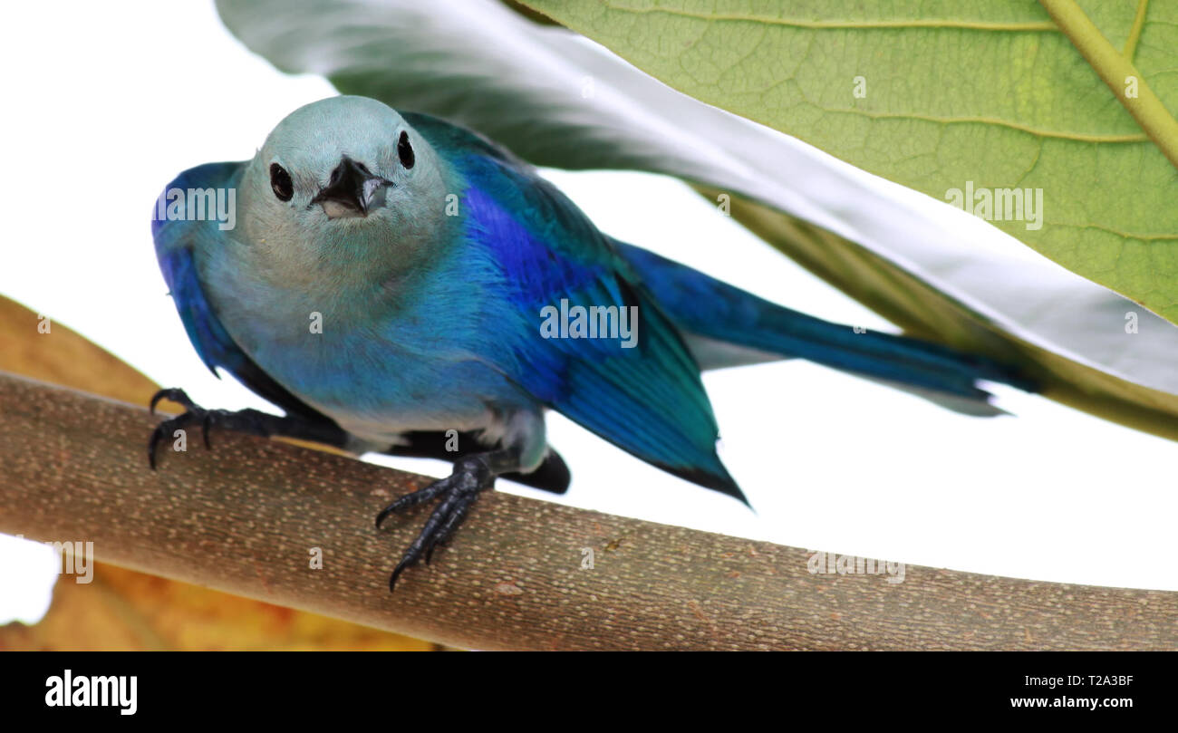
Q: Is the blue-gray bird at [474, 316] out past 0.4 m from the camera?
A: no
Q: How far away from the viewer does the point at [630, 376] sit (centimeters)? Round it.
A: 22
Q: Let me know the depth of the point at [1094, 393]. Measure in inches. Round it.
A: 8
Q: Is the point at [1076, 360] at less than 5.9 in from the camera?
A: no
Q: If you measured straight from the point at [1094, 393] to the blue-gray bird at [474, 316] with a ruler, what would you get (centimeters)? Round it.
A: 8
